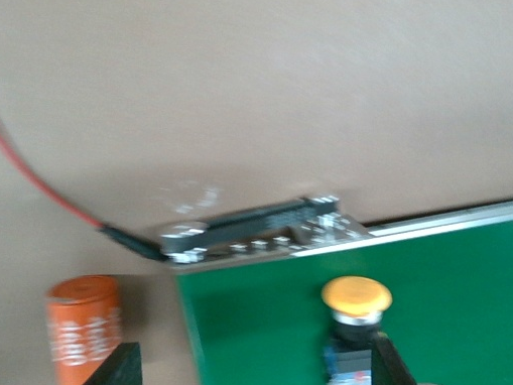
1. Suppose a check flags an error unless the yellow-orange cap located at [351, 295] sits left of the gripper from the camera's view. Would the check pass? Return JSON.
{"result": "no"}
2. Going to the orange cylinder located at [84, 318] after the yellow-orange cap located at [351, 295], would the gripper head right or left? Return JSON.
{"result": "left"}
